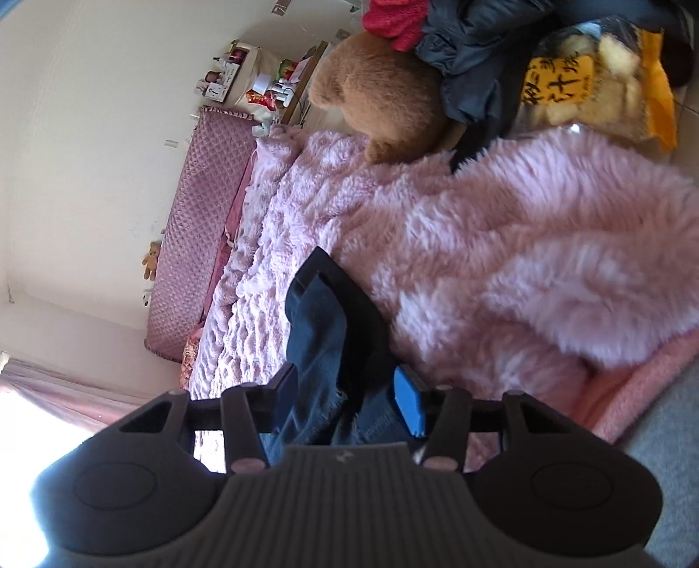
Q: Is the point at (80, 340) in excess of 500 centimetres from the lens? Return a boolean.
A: False
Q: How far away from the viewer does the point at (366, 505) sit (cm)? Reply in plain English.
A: That's 4.6 centimetres.
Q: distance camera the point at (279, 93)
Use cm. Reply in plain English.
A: Approximately 134.1 centimetres.
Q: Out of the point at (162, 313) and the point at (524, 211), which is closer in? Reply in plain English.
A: The point at (524, 211) is nearer the lens.
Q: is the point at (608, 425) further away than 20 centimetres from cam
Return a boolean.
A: False
